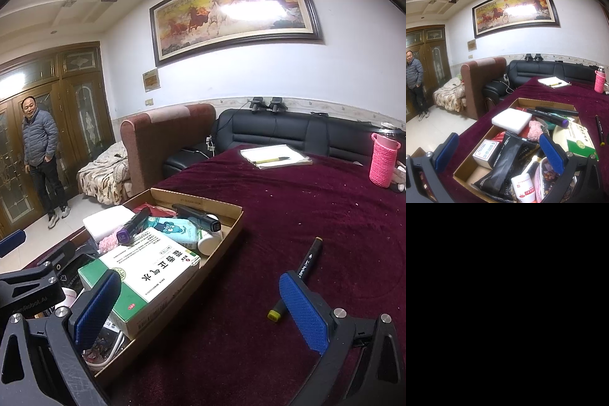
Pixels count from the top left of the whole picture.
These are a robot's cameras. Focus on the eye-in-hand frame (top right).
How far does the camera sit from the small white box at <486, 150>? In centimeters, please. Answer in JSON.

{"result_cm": 14.7}

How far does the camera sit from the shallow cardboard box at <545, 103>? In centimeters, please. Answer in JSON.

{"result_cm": 30.2}

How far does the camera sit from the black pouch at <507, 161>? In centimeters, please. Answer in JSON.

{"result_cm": 12.1}

